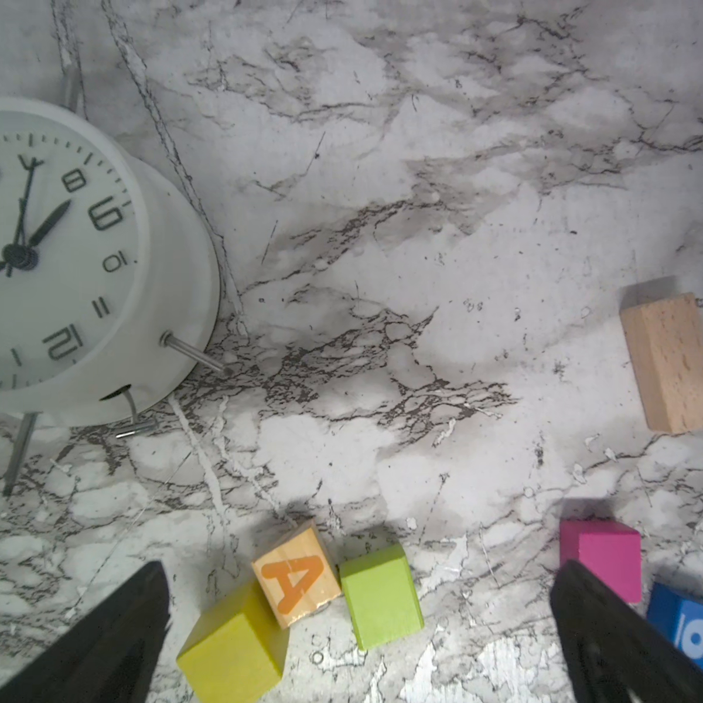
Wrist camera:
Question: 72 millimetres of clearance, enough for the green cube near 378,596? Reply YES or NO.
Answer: YES

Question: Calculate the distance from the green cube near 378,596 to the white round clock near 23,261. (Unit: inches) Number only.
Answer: 7.2

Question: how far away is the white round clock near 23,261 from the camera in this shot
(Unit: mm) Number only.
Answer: 138

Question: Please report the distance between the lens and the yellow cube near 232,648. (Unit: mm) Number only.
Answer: 151

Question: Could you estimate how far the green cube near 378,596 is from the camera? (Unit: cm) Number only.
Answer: 17.0

